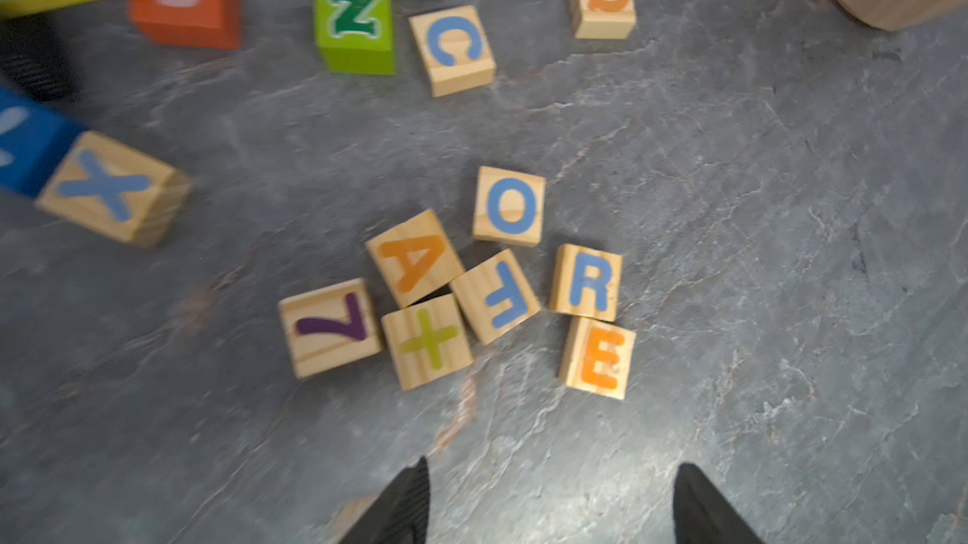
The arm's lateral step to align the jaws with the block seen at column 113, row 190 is 0.15 m left.
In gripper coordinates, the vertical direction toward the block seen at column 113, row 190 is up.
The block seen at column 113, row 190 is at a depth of 0.14 m.
